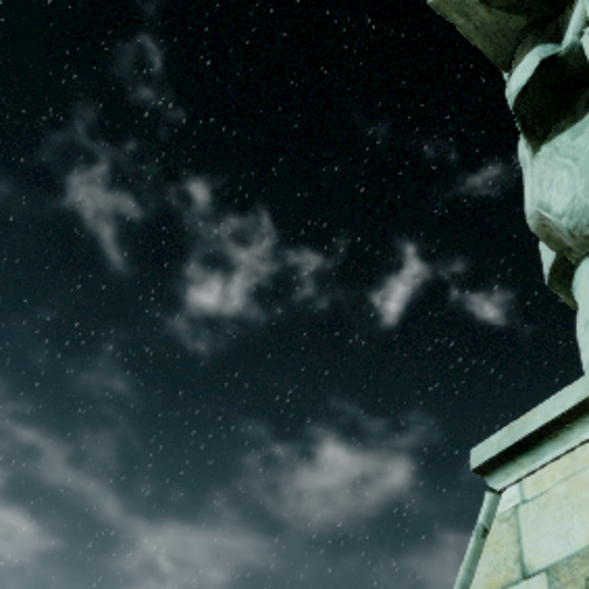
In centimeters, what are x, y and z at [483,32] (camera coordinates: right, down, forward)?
(219, -284, 801)

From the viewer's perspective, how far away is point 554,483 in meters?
2.78

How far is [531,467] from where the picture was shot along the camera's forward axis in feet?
9.70

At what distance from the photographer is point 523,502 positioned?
9.43 ft

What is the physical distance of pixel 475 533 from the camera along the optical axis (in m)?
2.97

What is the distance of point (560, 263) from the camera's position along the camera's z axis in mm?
7842

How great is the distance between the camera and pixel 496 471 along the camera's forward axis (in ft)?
10.4

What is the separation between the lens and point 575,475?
270cm

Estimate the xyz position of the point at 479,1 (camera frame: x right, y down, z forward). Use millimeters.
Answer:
(1997, -2965, 7527)

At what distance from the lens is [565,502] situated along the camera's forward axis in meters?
2.65

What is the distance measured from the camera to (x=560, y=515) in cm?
263
